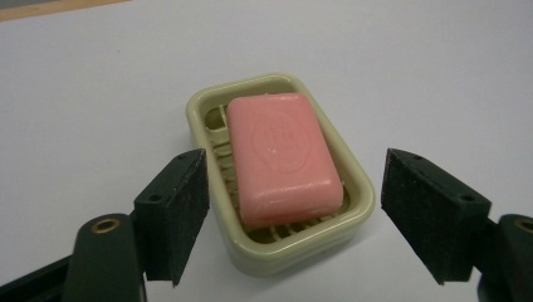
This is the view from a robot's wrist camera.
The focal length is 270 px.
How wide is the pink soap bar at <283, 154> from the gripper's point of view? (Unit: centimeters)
It's about 5.0 cm across.
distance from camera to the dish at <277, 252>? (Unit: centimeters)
13.0 cm, roughly.
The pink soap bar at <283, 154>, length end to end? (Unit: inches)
Probably 3.0 in.
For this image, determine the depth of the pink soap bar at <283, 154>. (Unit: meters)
It's roughly 0.143 m from the lens.
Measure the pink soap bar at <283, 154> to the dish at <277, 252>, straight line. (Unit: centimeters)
I'd say 4.8 cm.
